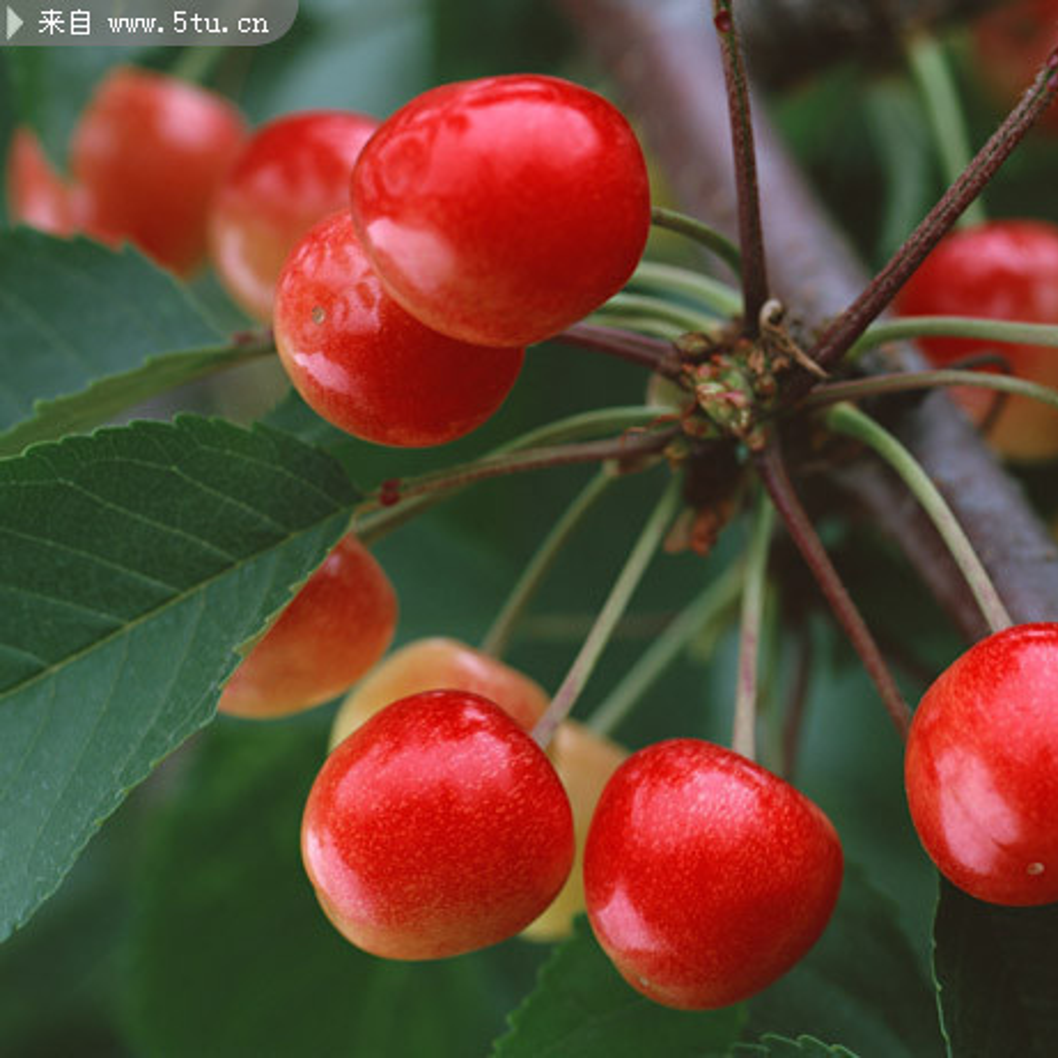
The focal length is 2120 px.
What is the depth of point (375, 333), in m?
0.16
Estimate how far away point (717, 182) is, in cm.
24.6
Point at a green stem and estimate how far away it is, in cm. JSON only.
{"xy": [942, 379], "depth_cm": 17.7}
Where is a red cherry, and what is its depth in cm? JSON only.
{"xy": [503, 207], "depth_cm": 15.0}
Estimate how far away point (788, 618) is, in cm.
24.1
